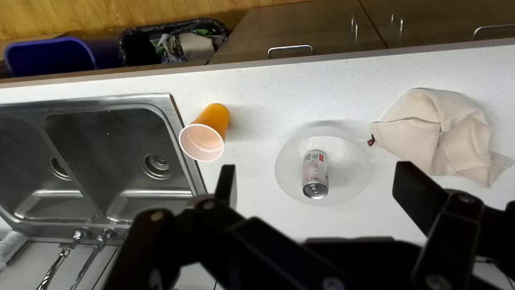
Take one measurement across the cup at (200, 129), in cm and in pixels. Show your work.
Physical span ≈ 7.8 cm
Opposite edges: (184, 127), (225, 134)
Span in the image = √((225 - 184)² + (134 - 127)²) = 42 px
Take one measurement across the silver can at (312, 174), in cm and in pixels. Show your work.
Physical span ≈ 5.3 cm
Opposite edges: (303, 174), (327, 174)
Span in the image = 327 - 303 = 24 px
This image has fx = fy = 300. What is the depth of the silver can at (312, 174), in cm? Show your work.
Distance from the camera = focal length × physical span / span in the image = 300 × 5.3 / 24 = 66.2 cm
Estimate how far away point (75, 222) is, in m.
1.03
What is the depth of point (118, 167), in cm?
99.0
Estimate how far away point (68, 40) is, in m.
1.08
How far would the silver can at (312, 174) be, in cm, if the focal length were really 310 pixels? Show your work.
Distance from the camera = focal length × physical span / span in the image = 310 × 5.3 / 24 = 68.5 cm
